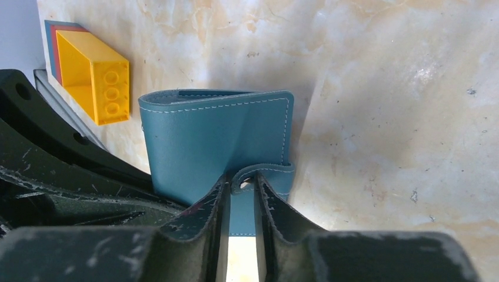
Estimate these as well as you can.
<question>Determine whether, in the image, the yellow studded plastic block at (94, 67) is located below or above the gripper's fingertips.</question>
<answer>above</answer>
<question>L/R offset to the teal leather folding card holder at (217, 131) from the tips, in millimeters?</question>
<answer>left: 13 mm</answer>
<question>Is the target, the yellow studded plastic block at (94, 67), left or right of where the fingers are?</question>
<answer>left</answer>
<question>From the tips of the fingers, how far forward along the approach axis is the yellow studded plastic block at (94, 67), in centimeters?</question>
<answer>~11.3 cm</answer>
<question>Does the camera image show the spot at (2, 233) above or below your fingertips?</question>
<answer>below</answer>
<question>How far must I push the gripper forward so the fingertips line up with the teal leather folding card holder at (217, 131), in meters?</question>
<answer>~0.010 m</answer>
